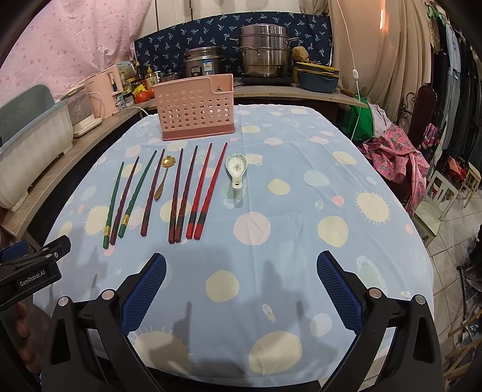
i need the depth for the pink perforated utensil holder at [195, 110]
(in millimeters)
380 millimeters
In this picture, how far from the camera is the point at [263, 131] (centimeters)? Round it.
43 centimeters
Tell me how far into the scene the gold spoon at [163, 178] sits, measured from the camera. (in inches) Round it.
12 inches
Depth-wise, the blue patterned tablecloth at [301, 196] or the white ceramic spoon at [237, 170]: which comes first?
the blue patterned tablecloth
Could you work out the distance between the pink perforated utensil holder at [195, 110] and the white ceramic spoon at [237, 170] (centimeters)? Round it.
20 centimeters
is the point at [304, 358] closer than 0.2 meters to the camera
yes
